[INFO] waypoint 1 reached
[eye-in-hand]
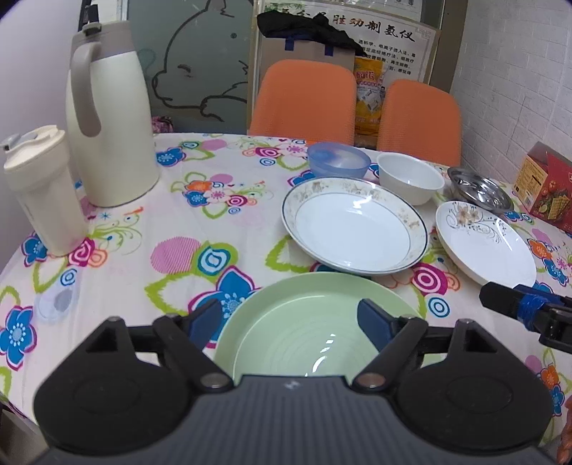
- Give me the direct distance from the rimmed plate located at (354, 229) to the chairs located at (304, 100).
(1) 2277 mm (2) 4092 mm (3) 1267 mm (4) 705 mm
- 4
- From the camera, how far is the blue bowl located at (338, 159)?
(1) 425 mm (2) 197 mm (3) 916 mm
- 1
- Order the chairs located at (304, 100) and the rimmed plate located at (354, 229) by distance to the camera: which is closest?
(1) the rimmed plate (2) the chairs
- 1
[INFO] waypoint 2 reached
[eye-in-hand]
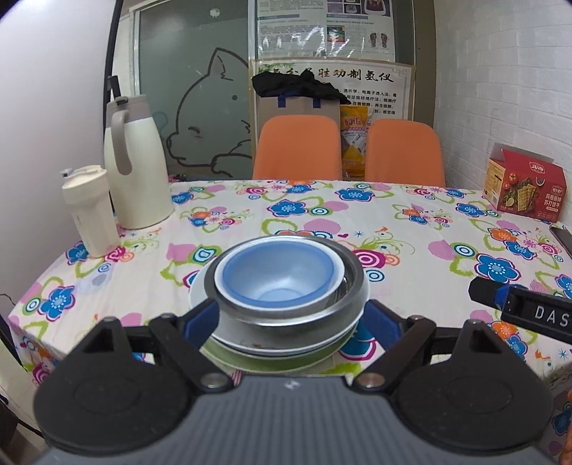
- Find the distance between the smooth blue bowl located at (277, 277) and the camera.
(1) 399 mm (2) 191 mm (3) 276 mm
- 3
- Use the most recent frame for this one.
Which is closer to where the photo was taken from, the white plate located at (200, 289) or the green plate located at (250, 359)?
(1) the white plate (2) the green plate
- 2
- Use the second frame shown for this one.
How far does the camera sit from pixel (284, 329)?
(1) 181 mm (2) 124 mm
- 1
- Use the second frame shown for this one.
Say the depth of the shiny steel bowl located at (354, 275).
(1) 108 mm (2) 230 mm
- 2
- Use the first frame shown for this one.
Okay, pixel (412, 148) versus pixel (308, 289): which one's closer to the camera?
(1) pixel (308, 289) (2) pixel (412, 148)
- 1
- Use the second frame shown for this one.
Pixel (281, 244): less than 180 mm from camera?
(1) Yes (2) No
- 2
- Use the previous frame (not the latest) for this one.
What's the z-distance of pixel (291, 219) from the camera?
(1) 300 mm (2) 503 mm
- 1
